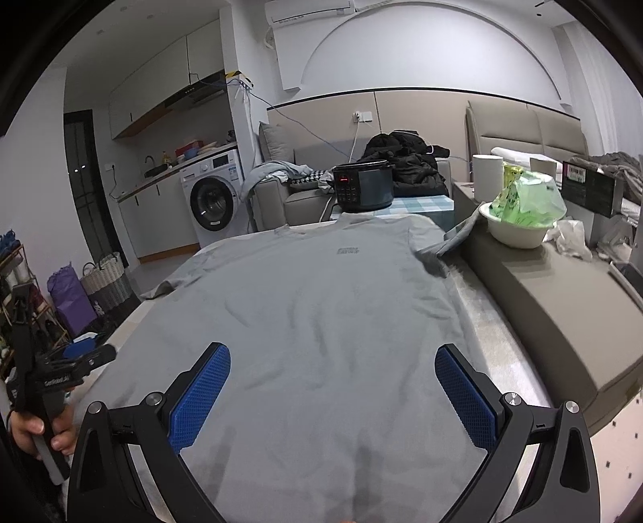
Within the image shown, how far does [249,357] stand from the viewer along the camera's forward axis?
0.280 meters

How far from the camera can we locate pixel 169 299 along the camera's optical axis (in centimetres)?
44.9

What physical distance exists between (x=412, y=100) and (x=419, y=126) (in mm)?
296

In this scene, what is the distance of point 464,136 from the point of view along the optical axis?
6.695ft

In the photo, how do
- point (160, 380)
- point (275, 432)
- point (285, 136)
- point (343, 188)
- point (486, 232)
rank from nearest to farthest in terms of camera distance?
1. point (275, 432)
2. point (160, 380)
3. point (486, 232)
4. point (343, 188)
5. point (285, 136)

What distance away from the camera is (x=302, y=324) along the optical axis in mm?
325

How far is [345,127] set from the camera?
83.16 inches

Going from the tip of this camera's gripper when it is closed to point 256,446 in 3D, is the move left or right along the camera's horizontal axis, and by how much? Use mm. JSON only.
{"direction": "left", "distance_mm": 68}

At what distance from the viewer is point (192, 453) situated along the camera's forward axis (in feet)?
0.539

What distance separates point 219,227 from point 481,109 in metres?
2.975

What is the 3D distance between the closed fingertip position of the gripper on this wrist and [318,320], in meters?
0.203

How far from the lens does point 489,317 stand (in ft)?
0.889

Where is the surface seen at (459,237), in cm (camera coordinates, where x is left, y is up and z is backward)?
(-22.1, 6.8, -37.5)

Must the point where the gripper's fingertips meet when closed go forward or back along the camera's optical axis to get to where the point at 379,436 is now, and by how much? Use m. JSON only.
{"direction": "forward", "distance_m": 0.046}

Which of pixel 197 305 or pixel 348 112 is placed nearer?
pixel 197 305

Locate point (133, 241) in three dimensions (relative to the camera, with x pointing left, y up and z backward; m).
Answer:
(2.437, 0.452, -2.297)

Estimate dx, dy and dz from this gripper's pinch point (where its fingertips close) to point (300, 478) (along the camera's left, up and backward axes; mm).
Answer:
(25, -126, -19)

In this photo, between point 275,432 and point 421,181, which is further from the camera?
point 421,181

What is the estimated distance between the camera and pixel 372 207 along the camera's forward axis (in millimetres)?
1081

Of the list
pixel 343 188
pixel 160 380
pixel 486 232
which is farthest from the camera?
pixel 343 188

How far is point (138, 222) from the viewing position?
2184 millimetres

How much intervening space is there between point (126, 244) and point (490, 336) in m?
3.399

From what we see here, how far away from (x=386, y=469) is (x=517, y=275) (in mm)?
277

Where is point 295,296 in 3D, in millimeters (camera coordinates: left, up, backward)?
(55, -30, -387)

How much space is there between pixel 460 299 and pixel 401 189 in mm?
1081

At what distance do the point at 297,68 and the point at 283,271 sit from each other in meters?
2.591
